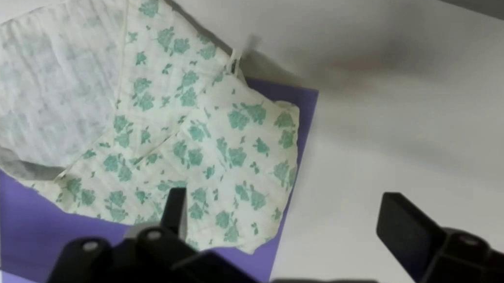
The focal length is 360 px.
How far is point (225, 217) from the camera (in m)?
0.292
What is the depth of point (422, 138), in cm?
30.9
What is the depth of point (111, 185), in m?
0.311
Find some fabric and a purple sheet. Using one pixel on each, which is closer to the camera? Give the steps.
Fabric: pixel (117, 117), depth ≈ 29.1 cm
Purple sheet: pixel (39, 227), depth ≈ 33.1 cm
Depths: 29.1 < 33.1
Closer: fabric
